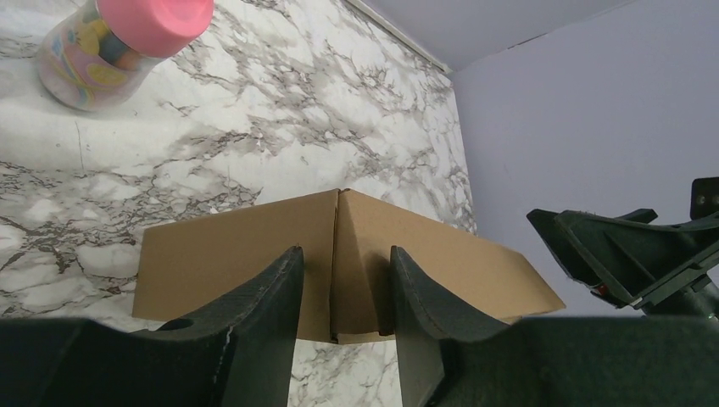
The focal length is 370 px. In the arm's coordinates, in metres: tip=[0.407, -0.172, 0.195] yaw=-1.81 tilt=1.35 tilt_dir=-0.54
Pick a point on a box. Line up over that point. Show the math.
Box: pixel (208, 252)
Spot straight below the gripper: (345, 254)
Error right in the image ≈ -0.008 m
Error up in the image ≈ 0.011 m
Image right, in the arm's axes = (cos(yaw), sin(yaw)) = (cos(-1.81), sin(-1.81)) = (-0.237, -0.972)
Image up, in the arm's axes = (-sin(yaw), cos(yaw)) = (0.972, -0.237)
Move = error right · image right + error up · image up = -0.008 · (-0.237, -0.972) + 0.011 · (0.972, -0.237) = (0.013, 0.005) m
Goal = tip + move = (0.407, -0.172) + (0.013, 0.005) = (0.420, -0.167) m
Distance to move = √(0.013² + 0.005²) = 0.014 m
Already lined up (within 0.02 m)? 0.014 < 0.02, so yes
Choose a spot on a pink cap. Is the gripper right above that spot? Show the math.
Pink cap: pixel (156, 25)
Spot straight below the gripper: (345, 254)
Error right in the image ≈ -0.066 m
Error up in the image ≈ 0.101 m
Image right, in the arm's axes = (cos(yaw), sin(yaw)) = (cos(-1.81), sin(-1.81)) = (-0.237, -0.972)
Image up, in the arm's axes = (-sin(yaw), cos(yaw)) = (0.972, -0.237)
Move = error right · image right + error up · image up = -0.066 · (-0.237, -0.972) + 0.101 · (0.972, -0.237) = (0.114, 0.040) m
Goal = tip + move = (0.407, -0.172) + (0.114, 0.040) = (0.521, -0.132) m
Distance to move = √(0.114² + 0.040²) = 0.121 m
Lined up (within 0.02 m)? 0.121 ≥ 0.02, so no
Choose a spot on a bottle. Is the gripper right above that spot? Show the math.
Bottle: pixel (103, 48)
Spot straight below the gripper: (345, 254)
Error right in the image ≈ -0.074 m
Error up in the image ≈ 0.106 m
Image right, in the arm's axes = (cos(yaw), sin(yaw)) = (cos(-1.81), sin(-1.81)) = (-0.237, -0.972)
Image up, in the arm's axes = (-sin(yaw), cos(yaw)) = (0.972, -0.237)
Move = error right · image right + error up · image up = -0.074 · (-0.237, -0.972) + 0.106 · (0.972, -0.237) = (0.121, 0.047) m
Goal = tip + move = (0.407, -0.172) + (0.121, 0.047) = (0.528, -0.125) m
Distance to move = √(0.121² + 0.047²) = 0.130 m
Lined up (within 0.02 m)? 0.130 ≥ 0.02, so no
